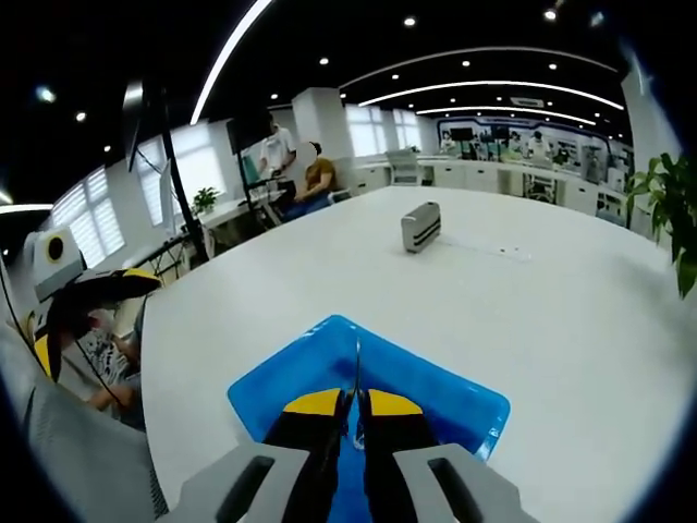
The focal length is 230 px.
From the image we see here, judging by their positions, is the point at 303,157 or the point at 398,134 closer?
the point at 303,157

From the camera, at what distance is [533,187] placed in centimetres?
310.6

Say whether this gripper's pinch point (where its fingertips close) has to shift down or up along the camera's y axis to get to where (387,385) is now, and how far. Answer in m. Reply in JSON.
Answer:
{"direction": "down", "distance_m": 0.030}

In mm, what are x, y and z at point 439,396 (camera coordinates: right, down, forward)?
(63, 84, 140)

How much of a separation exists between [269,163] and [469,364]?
2.594 meters

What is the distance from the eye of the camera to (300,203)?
2091 millimetres

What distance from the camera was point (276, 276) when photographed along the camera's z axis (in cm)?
42.6

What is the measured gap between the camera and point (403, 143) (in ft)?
17.322

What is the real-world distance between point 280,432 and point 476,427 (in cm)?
13.4

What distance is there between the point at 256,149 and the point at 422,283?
2.725 meters

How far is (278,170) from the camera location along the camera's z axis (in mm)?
2095

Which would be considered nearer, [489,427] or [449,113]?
[489,427]

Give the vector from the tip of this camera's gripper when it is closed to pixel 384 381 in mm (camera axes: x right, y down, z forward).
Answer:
(25, 27, 57)

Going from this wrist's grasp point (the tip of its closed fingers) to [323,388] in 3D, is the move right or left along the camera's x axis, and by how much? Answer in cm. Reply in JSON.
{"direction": "left", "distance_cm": 3.0}

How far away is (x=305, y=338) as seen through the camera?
19.0 cm

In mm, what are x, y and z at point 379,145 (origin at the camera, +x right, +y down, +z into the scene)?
(681, -3231, 4893)

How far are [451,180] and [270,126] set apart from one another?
190.9cm

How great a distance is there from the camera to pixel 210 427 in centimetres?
16.2

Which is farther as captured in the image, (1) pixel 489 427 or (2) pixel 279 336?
(2) pixel 279 336

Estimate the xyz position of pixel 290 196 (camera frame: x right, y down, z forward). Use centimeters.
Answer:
(-64.4, -86.0, 225.2)

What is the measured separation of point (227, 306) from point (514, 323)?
0.432 metres

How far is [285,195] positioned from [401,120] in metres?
4.822

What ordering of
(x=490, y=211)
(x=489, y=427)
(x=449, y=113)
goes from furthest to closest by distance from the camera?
(x=449, y=113) → (x=490, y=211) → (x=489, y=427)

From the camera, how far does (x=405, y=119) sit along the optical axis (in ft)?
16.582

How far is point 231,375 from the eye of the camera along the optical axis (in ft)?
0.737

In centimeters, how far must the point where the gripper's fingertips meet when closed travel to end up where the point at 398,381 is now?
6.0

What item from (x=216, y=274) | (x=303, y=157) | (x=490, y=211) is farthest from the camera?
(x=303, y=157)
